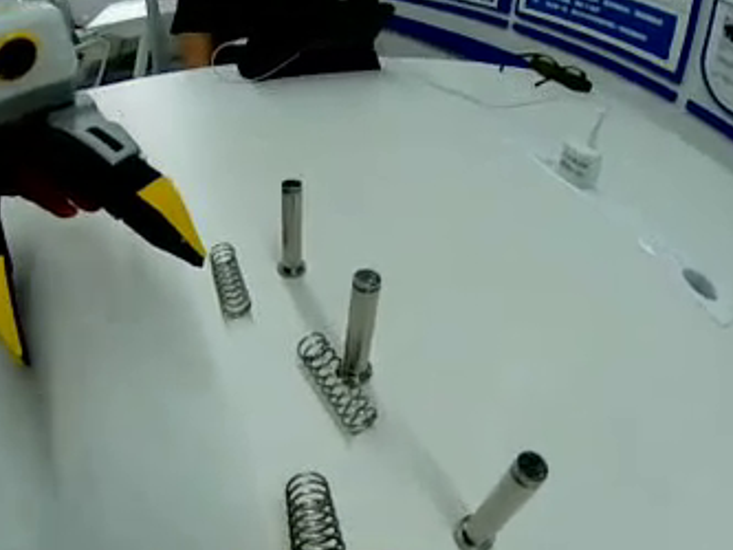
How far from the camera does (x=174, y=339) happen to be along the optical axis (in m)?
0.220

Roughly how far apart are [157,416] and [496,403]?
158 mm

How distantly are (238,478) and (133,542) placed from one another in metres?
0.050

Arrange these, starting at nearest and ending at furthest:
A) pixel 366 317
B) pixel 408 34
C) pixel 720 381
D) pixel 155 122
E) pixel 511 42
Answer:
pixel 366 317, pixel 720 381, pixel 155 122, pixel 511 42, pixel 408 34

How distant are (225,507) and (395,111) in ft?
1.597

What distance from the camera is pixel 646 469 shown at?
0.611ft

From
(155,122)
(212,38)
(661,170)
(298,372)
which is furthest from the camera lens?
(212,38)

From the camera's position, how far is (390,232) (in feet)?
1.045

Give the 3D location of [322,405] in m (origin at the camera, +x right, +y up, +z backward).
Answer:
(-0.019, -0.058, -0.200)

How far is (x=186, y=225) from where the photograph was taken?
0.199m

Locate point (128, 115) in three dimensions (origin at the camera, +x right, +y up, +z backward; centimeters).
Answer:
(-28.2, 20.5, -49.2)

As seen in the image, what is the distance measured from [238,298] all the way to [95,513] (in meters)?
0.135

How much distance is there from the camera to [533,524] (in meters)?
0.162

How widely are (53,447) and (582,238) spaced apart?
0.382m

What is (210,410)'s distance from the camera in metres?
0.189

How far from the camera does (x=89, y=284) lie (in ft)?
0.805

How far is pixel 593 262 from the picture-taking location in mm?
324

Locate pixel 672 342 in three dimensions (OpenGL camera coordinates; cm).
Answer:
(21.1, -3.8, -26.6)

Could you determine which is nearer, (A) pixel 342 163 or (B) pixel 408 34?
(A) pixel 342 163

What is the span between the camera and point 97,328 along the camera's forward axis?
0.219m

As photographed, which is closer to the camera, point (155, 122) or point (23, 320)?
point (23, 320)
